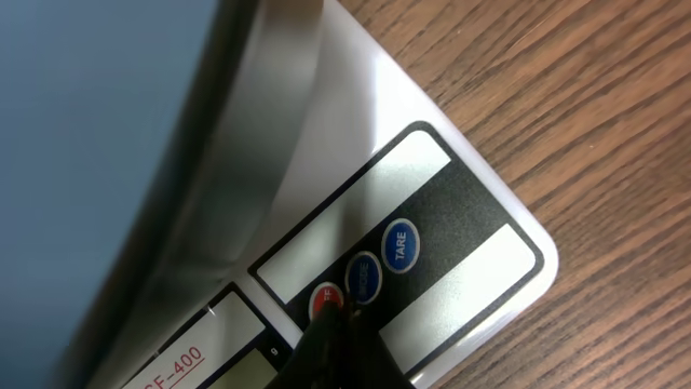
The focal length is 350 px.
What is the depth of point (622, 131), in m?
0.111
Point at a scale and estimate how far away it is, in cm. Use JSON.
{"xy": [396, 209], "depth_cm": 10.1}
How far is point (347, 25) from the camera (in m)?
0.103
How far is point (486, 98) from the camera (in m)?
0.118
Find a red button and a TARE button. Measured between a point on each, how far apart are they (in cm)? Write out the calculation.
Red button: pixel (327, 292), depth ≈ 10.3 cm
TARE button: pixel (402, 237), depth ≈ 10.1 cm
Gap across the image ≈ 2.7 cm
Depth gap = 10.3 − 10.1 = 0.2 cm
Total distance = √(gap across the image² + depth gap²) = √(2.7² + 0.2²) = 2.7 cm
